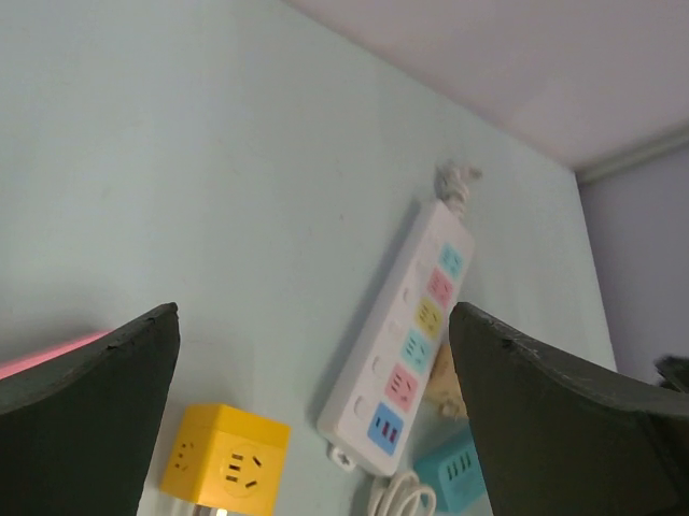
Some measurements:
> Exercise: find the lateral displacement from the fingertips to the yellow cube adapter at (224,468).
2.2 in left
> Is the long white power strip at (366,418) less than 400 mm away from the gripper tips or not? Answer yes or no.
Yes
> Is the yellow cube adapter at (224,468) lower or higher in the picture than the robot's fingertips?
Lower
